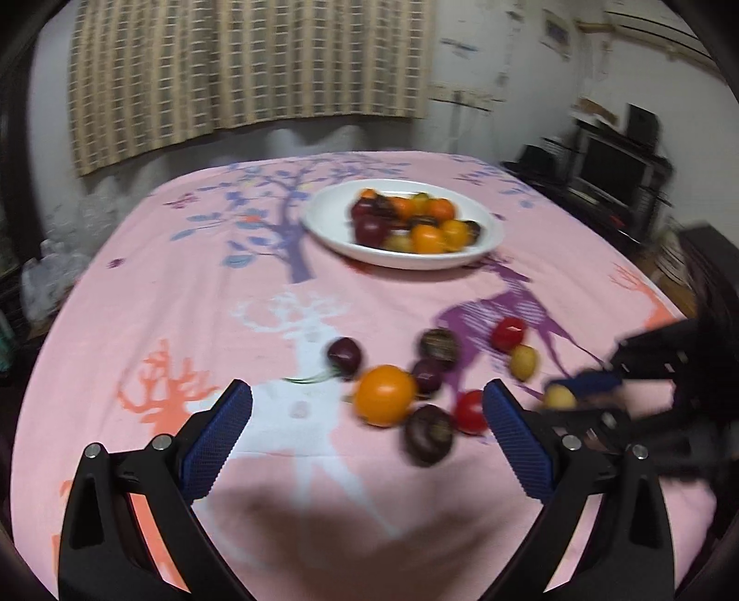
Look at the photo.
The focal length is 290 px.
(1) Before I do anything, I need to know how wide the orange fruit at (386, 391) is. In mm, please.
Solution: Roughly 33 mm.
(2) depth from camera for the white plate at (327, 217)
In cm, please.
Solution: Roughly 36.4 cm.
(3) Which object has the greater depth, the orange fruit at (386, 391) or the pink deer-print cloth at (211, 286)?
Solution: The pink deer-print cloth.
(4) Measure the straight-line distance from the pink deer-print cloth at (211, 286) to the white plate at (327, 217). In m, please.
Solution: Roughly 0.177 m.
